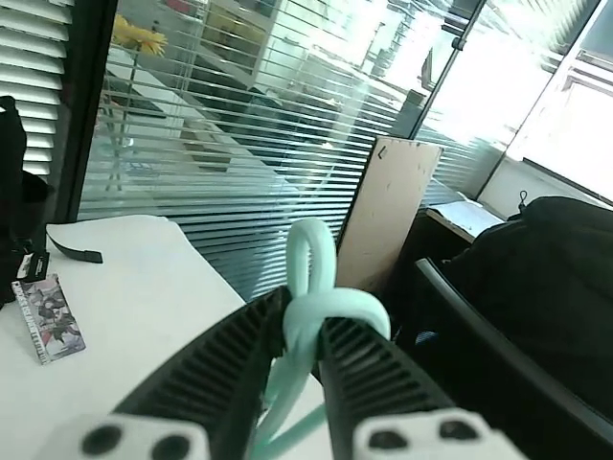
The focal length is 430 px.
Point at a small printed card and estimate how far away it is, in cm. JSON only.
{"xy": [46, 317], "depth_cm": 50.6}
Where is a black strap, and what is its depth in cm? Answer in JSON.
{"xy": [90, 256], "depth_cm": 66.7}
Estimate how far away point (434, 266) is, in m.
0.708
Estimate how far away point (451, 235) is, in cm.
183.6
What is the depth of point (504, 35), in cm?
147.1
